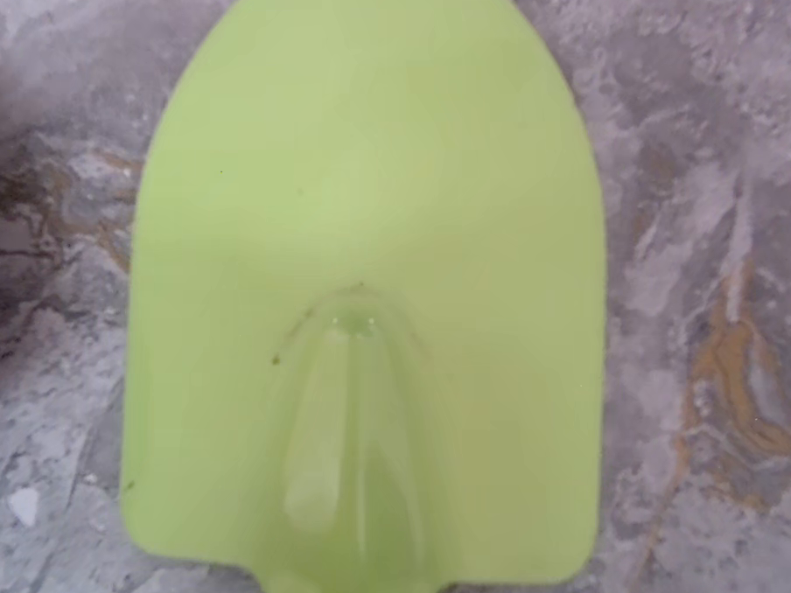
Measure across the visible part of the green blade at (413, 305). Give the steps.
True size ≈ 7.4 cm
Edges: (131, 293), (602, 314)
Size in pixels = √((602 − 131)² + (314 − 293)²) = 471 px
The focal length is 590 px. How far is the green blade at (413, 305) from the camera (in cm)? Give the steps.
Depth = focal length × true size ÷ size in pixels = 590 × 7.4 ÷ 471 = 9.3 cm
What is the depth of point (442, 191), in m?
0.091
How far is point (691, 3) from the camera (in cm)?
9.8
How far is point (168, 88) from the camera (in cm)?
9.9
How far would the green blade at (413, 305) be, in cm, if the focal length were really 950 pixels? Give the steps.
Depth = focal length × true size ÷ size in pixels = 950 × 7.4 ÷ 471 = 14.9 cm
